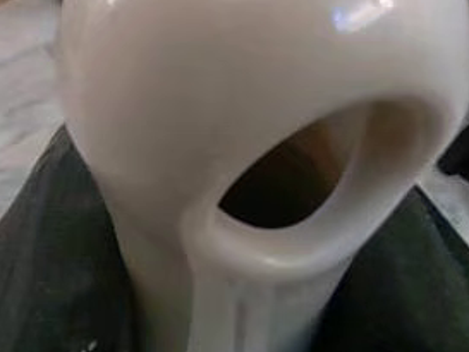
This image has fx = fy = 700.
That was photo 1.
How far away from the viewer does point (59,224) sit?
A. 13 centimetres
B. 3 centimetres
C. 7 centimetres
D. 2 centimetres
C
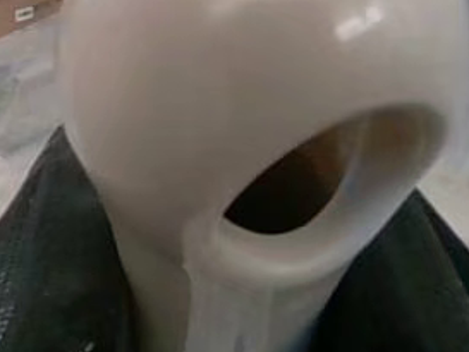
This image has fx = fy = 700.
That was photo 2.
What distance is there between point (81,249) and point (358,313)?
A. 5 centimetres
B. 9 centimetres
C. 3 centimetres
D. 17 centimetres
C
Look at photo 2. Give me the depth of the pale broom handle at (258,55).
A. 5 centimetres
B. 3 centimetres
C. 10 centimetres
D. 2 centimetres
A
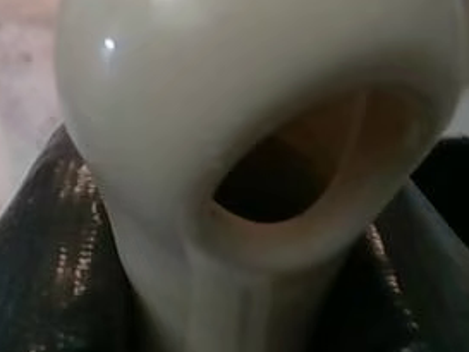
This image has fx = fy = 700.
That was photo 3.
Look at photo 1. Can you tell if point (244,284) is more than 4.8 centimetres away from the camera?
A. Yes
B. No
A
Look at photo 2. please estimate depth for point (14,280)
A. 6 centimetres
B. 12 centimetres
A
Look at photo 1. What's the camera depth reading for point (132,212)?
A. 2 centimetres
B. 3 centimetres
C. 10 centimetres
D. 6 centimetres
D
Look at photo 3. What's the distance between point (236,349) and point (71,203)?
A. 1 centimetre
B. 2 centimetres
B
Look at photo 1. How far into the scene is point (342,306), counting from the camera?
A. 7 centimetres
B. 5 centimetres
A
